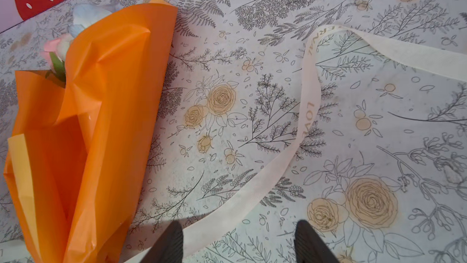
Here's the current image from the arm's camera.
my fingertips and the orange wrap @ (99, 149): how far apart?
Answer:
0.160 m
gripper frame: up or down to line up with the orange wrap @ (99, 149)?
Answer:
down
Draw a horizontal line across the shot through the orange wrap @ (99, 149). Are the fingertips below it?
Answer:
yes
